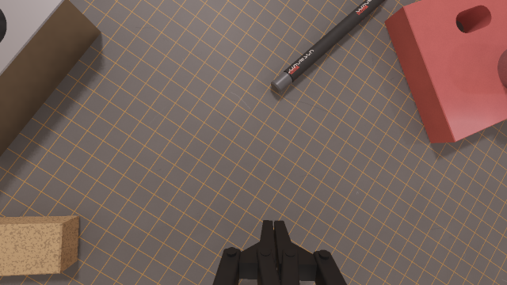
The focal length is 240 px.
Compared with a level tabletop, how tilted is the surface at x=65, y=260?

90°

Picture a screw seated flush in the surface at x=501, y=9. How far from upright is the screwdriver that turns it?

0°

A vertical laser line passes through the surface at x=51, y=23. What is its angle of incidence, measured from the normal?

90°

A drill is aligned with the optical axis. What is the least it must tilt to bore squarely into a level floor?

8°

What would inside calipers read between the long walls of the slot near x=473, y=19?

1.6 cm

